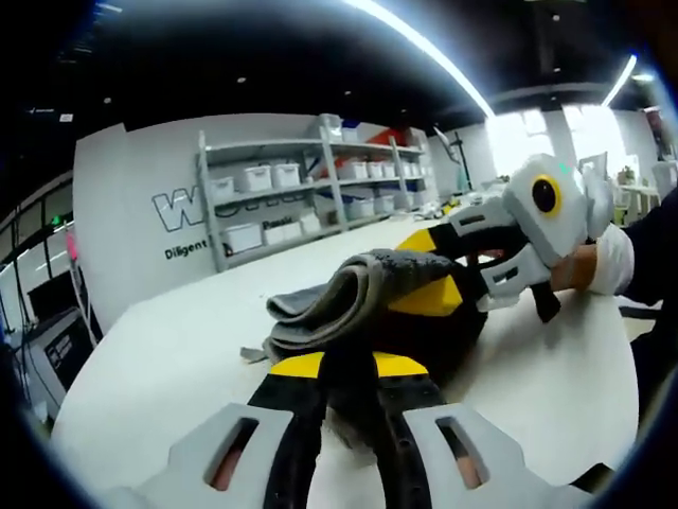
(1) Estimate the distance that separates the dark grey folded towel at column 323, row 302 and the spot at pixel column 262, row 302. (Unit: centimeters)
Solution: Approx. 34.2 centimeters.
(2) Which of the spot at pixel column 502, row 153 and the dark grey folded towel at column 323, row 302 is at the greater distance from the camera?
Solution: The spot at pixel column 502, row 153.
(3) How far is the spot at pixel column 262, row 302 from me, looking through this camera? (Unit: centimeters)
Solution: Approx. 44.1 centimeters.
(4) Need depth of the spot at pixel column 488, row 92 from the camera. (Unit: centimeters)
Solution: Approx. 329.5 centimeters.
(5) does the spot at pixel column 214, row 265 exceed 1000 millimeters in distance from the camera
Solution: Yes.
